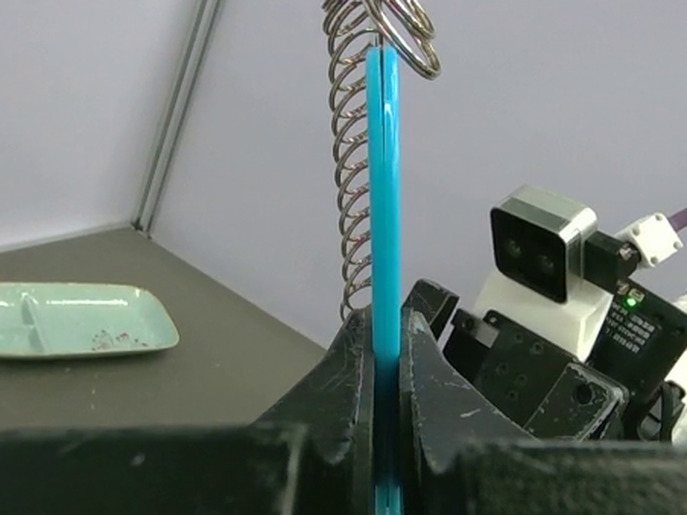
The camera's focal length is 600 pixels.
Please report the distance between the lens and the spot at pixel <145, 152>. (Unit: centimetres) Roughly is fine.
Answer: 100 cm
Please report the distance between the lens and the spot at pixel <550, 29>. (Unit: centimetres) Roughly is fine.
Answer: 72 cm
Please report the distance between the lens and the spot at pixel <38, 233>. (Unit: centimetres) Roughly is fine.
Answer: 89 cm
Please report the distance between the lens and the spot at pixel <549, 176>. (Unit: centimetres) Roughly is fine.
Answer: 76 cm
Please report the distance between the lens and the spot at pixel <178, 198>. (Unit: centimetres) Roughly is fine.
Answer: 103 cm
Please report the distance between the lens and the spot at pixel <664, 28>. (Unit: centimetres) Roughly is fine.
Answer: 67 cm
